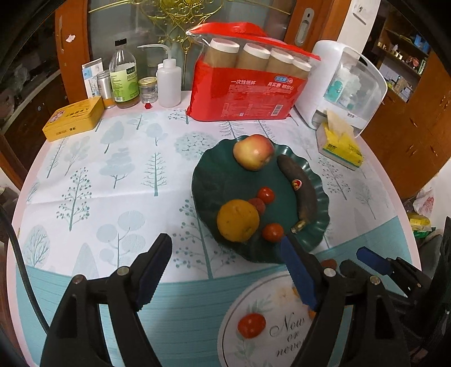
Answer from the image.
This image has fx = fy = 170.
> Does the apple fit in 4 cm of space side to side?
No
> If I'm looking through this camera, how far away is the green plate? Give it in centimeters.
Approximately 28.9 cm
> Measure the straight-line distance from the dark banana at column 301, row 184 to the red tomato at column 273, row 233. Give it in centimeters.
Approximately 11.0 cm
